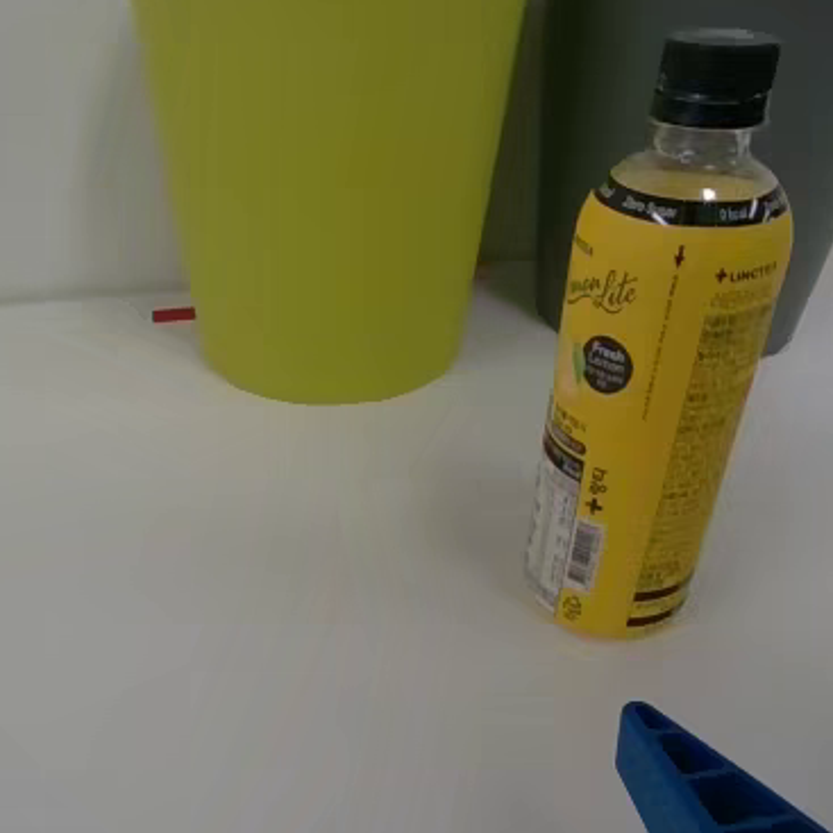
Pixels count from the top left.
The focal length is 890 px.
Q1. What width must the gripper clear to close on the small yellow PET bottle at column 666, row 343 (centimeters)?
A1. It measures about 6.3 centimeters.

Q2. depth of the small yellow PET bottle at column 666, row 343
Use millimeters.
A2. It's roughly 266 millimeters from the lens.

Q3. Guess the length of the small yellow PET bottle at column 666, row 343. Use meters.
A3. I make the small yellow PET bottle at column 666, row 343 about 0.204 meters.

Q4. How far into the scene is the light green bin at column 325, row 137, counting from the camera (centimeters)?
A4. The light green bin at column 325, row 137 sits about 39.2 centimeters away.

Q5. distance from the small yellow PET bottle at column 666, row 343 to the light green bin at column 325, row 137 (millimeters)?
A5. They're about 194 millimeters apart.

